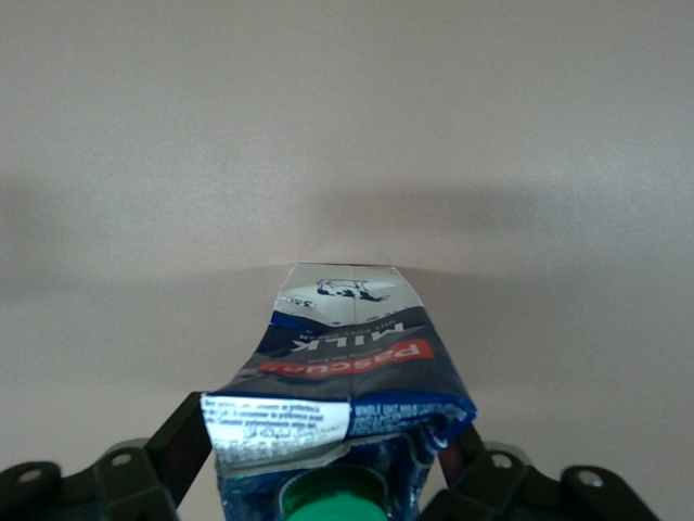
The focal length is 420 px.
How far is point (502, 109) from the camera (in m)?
0.273
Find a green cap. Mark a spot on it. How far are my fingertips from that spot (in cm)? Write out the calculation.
Where the fingertips would meet: at (324, 424), depth ~ 16.4 cm
Green cap: at (336, 493), depth ~ 10.5 cm
Forward = object depth - fingertip depth = 10.5 - 16.4 = -5.9 cm
Right of the fingertips ~ 0.7 cm
Down from the fingertips ~ -0.5 cm
Straight-line distance = sqrt(forward**2 + right**2 + down**2) = sqrt((-5.9)**2 + 0.7**2 + (-0.5)**2) = 6.0 cm
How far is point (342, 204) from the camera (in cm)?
28.1
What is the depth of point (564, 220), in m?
0.285
